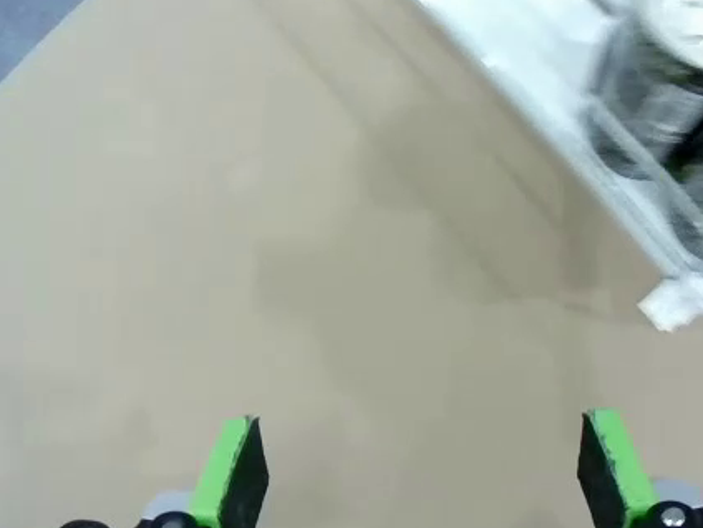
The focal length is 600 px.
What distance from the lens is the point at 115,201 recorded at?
31.7 cm

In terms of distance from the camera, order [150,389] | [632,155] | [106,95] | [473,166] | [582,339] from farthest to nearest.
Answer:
[106,95] → [150,389] → [473,166] → [582,339] → [632,155]

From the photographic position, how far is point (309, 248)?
288mm

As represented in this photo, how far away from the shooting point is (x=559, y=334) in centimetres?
25.8

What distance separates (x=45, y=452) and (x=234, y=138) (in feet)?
0.695

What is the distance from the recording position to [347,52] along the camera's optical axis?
29.7cm

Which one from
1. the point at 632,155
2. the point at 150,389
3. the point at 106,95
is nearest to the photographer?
the point at 632,155

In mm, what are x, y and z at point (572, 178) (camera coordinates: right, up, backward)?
(103, 40, -264)

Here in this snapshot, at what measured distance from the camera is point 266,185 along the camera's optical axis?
0.297m

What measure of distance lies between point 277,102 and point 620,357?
21.1cm

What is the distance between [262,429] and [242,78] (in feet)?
0.594

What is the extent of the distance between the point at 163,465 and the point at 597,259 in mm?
240

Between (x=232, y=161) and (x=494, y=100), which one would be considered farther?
(x=232, y=161)

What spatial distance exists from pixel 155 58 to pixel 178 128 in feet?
0.167

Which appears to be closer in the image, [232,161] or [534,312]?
[534,312]

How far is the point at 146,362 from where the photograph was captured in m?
0.300

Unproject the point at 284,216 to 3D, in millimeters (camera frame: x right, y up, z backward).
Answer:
(-33, 23, -293)

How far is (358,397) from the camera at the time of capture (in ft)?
0.900

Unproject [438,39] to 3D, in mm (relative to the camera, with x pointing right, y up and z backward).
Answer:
(42, 114, -286)

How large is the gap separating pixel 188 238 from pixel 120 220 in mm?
46

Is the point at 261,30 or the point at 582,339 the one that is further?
the point at 261,30

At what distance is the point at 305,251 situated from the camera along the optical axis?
0.288m

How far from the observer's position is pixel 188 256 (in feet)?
0.991
